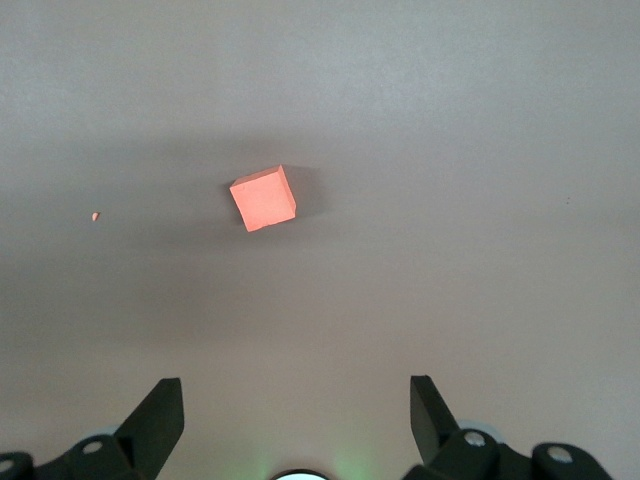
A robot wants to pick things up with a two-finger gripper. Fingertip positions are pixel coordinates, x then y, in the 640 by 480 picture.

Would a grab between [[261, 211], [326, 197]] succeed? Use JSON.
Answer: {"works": false, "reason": "finger_hits_object"}

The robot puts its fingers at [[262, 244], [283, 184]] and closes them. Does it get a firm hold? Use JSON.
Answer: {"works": false, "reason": "finger_hits_object"}

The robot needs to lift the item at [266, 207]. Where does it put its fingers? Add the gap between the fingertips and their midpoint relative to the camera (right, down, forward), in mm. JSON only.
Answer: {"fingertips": [[235, 207], [296, 186]], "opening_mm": 83, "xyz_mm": [-72, -57, 494]}

